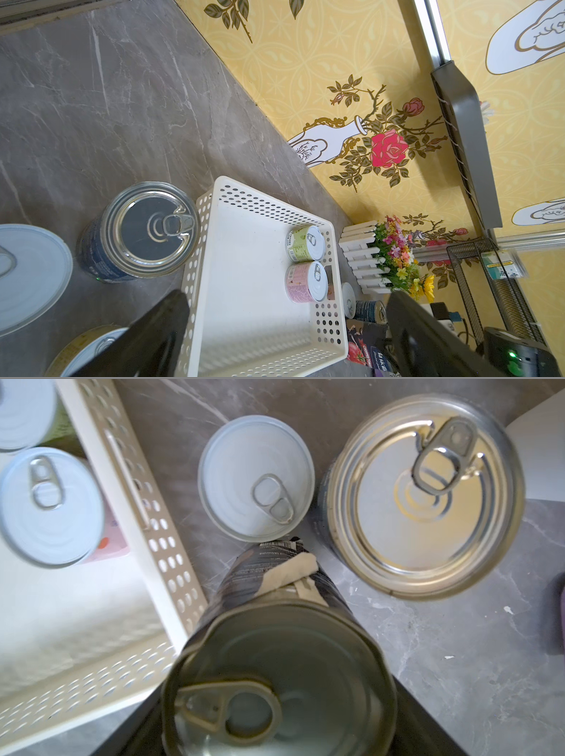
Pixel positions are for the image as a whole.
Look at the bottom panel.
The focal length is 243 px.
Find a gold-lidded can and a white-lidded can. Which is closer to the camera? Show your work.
Gold-lidded can: pixel (424, 494), depth ≈ 10.7 cm
White-lidded can: pixel (255, 478), depth ≈ 15.6 cm
Compare the depths: 10.7 < 15.6
Closer: gold-lidded can
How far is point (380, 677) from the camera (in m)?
0.081
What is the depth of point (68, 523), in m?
0.162
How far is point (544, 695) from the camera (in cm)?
23.0
